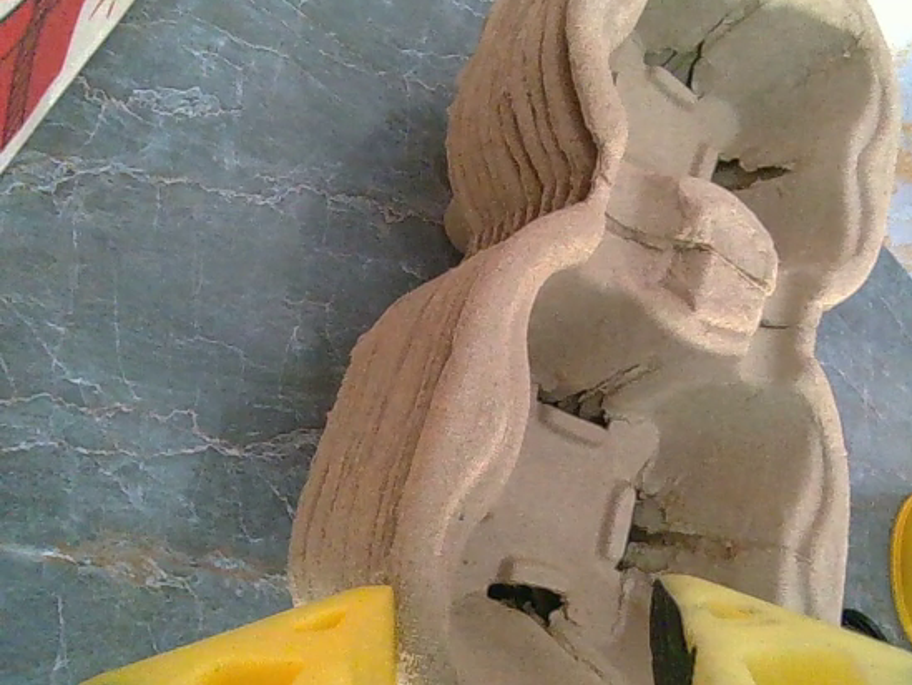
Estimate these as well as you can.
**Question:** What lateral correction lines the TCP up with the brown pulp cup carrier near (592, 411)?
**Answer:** 1.5 cm right.

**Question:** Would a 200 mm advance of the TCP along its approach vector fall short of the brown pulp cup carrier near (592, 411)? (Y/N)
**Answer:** N.

